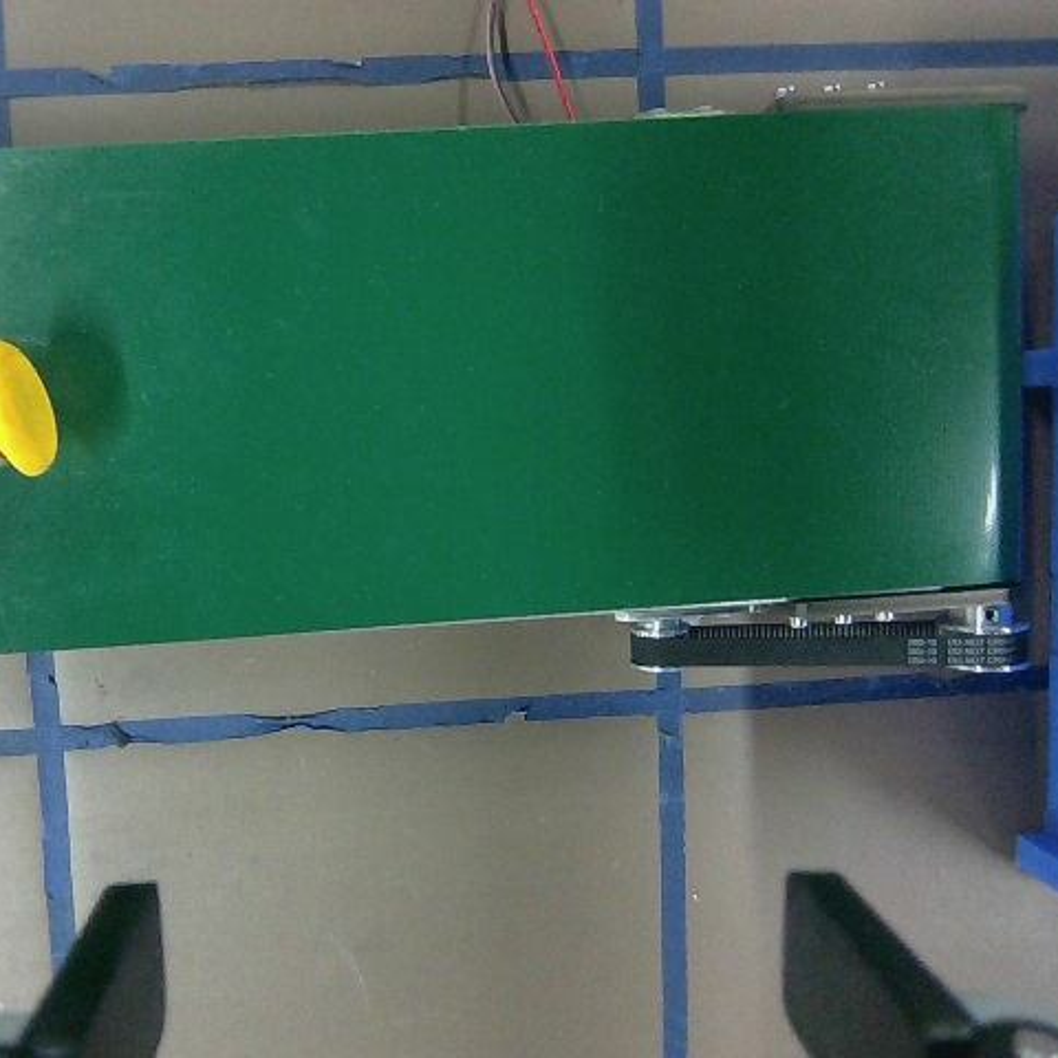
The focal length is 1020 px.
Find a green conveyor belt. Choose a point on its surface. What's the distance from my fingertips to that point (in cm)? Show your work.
Where the fingertips would meet: at (467, 905), depth ≈ 16.0 cm
Green conveyor belt: at (549, 369), depth ≈ 30.4 cm
Forward = object depth - fingertip depth = 30.4 - 16.0 = 14.4 cm
Right of the fingertips ≈ 3.4 cm
Down from the fingertips ≈ -10.6 cm
Straight-line distance = sqrt(forward^2 + right^2 + down^2) = sqrt(14.4^2 + 3.4^2 + (-10.6)^2) = 18.2 cm
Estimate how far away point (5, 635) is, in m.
0.30
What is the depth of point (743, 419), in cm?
30.8
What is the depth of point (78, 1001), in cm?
11.3
